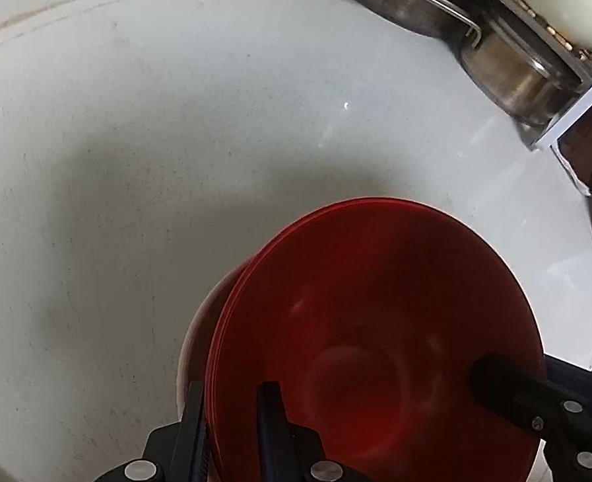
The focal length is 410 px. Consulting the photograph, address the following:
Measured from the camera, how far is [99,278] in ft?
0.624

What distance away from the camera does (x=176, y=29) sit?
1.004 ft

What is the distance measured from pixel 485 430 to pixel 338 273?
83mm

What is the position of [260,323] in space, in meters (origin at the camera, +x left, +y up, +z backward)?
(0.011, -0.026, -0.127)

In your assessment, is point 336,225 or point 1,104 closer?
point 336,225

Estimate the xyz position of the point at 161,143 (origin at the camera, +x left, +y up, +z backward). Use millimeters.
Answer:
(83, 64, -242)

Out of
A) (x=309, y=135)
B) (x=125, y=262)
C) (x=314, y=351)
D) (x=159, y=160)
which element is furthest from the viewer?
(x=309, y=135)

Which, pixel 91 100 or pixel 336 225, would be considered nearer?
pixel 336 225

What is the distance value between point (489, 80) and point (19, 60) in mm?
475

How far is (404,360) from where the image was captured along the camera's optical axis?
15.8 cm

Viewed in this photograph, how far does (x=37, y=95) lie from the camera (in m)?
0.231

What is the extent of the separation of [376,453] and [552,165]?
1.416ft

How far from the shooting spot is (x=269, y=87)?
0.299m

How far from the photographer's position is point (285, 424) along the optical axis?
0.292ft

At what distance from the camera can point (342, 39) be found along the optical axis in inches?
14.76

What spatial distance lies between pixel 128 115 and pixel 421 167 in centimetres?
22.2

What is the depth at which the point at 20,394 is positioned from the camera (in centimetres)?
14.9

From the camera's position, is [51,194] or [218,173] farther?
[218,173]

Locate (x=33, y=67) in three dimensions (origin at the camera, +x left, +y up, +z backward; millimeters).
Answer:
(191, 140, -242)

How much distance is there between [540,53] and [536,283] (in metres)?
0.249

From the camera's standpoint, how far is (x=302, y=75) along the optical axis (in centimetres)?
32.1

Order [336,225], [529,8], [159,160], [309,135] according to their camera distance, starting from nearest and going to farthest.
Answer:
[336,225], [159,160], [309,135], [529,8]

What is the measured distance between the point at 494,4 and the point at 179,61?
354 mm
